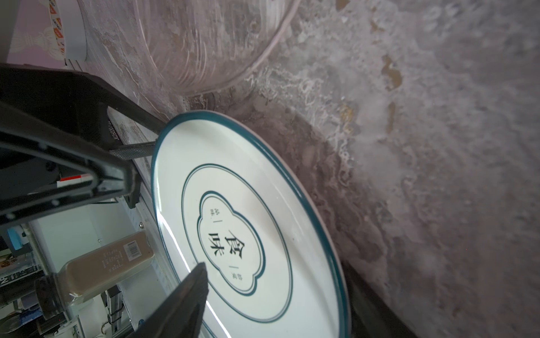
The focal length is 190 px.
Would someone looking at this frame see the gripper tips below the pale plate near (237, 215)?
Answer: yes
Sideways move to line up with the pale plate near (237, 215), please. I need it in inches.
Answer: left 0.9
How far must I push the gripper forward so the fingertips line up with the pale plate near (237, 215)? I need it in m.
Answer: 0.033
